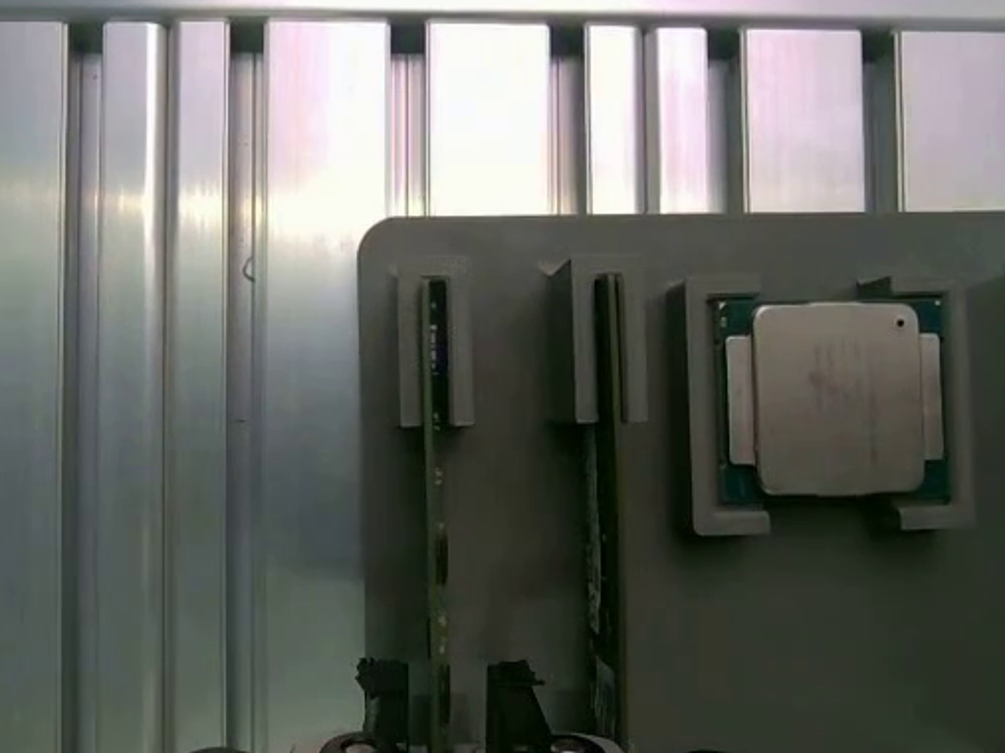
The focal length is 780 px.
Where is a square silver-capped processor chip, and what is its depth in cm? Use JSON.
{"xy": [837, 365], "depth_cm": 17.2}
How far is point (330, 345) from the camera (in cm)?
18.9
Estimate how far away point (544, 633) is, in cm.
18.0
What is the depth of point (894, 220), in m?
0.19
